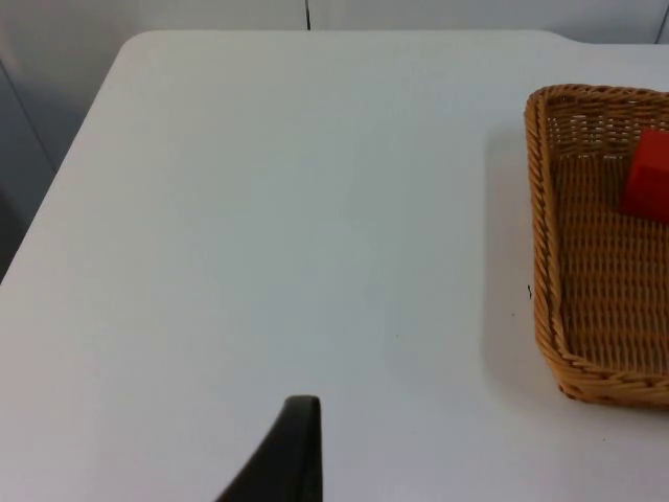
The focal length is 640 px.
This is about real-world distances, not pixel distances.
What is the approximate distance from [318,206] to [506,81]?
0.859 feet

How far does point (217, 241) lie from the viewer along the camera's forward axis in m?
0.540

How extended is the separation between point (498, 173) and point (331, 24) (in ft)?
0.998

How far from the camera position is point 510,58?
27.55 inches

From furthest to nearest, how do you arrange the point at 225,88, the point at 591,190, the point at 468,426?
the point at 225,88, the point at 591,190, the point at 468,426

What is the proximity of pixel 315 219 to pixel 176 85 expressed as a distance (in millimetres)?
264

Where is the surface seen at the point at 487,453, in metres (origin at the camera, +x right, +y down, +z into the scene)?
(0.094, 0.121, 0.410)

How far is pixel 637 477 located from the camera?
0.395 m

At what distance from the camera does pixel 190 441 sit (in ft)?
1.384

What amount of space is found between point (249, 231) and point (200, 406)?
0.542ft

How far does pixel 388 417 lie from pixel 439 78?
0.397 m

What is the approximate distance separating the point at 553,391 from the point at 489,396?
0.140 feet

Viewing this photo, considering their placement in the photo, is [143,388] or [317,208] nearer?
[143,388]

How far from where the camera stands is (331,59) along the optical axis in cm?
71.8

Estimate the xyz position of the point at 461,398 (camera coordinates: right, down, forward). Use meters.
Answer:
(0.083, 0.092, 0.435)

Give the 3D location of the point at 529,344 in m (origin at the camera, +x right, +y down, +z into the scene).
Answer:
(0.136, 0.059, 0.459)

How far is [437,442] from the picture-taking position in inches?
16.35

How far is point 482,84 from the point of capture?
671mm

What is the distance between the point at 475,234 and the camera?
53.1cm

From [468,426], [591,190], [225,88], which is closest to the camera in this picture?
[468,426]

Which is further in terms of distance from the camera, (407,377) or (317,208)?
(317,208)

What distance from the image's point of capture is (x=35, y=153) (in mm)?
924

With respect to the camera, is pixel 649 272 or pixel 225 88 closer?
pixel 649 272
